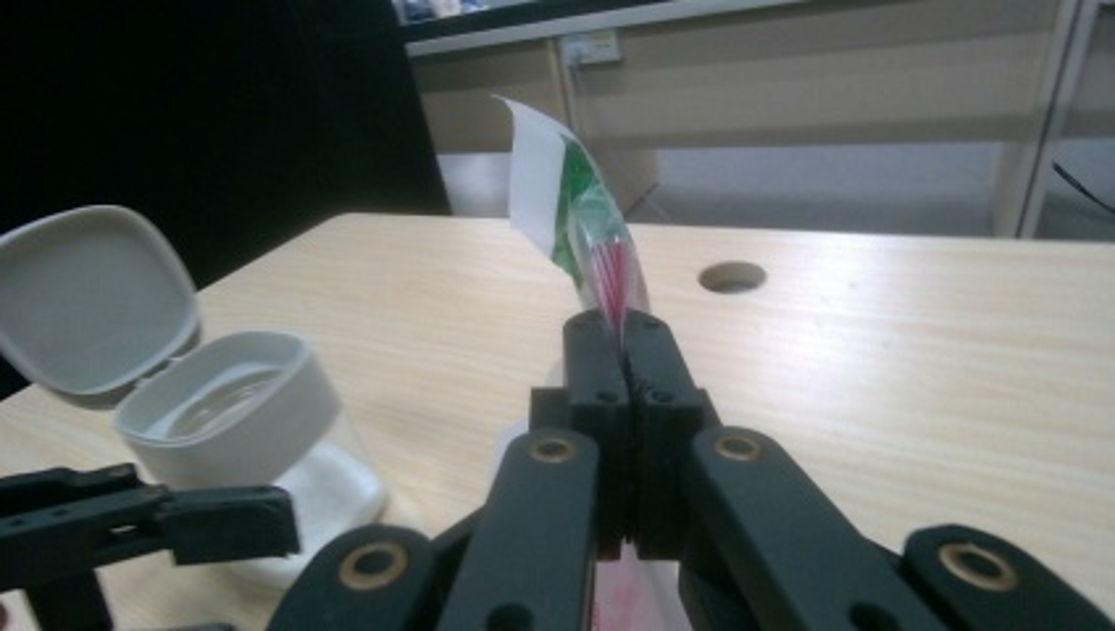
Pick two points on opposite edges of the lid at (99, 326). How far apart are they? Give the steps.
Real span ≈ 8.5 cm
Edge pixels: (99, 206), (99, 398)
Span in pixels = 398 − 206 = 192 px
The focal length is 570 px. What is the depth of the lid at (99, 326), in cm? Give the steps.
Depth = focal length × real span ÷ span in pixels = 570 × 8.5 ÷ 192 = 25.2 cm
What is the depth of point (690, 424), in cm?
7.8
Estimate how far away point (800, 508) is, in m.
0.058
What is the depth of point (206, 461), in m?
0.221
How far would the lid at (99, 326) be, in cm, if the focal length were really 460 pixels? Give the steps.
Depth = focal length × real span ÷ span in pixels = 460 × 8.5 ÷ 192 = 20.4 cm
